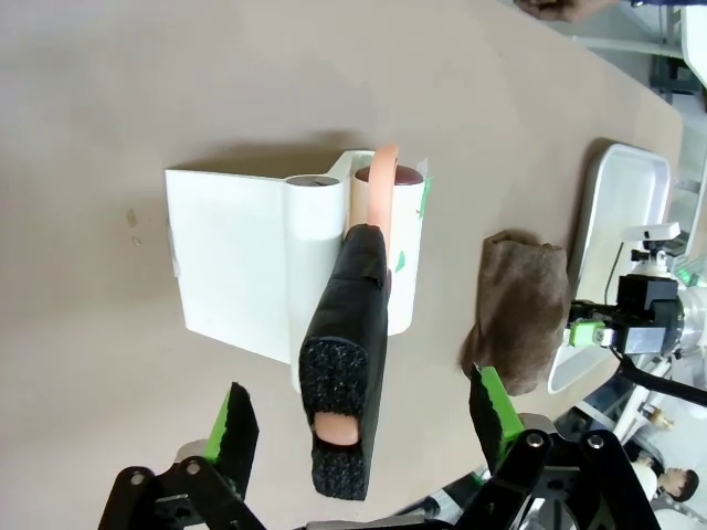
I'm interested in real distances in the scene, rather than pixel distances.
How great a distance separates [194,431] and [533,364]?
31.6cm

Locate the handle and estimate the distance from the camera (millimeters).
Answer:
(345, 381), 106 millimeters

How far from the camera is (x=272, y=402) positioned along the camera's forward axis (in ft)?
0.988

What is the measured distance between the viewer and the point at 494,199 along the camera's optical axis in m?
0.338

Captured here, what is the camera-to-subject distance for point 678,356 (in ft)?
1.153

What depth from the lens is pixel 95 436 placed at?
23.0 centimetres

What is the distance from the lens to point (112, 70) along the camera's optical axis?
0.159 meters

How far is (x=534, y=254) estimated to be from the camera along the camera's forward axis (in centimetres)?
35.3

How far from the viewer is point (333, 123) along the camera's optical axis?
0.237 meters

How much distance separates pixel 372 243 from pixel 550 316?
0.901 ft

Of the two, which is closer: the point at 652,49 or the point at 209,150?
the point at 209,150

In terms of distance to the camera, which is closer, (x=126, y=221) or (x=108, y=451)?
(x=126, y=221)

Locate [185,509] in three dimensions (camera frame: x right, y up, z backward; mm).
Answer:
(-47, -60, -88)

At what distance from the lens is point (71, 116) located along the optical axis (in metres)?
0.157

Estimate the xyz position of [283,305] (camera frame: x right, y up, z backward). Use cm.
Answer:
(-3.9, -1.0, -19.5)

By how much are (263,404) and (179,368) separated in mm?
77

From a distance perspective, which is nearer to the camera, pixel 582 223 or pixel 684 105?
pixel 582 223

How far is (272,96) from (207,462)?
19.6 centimetres
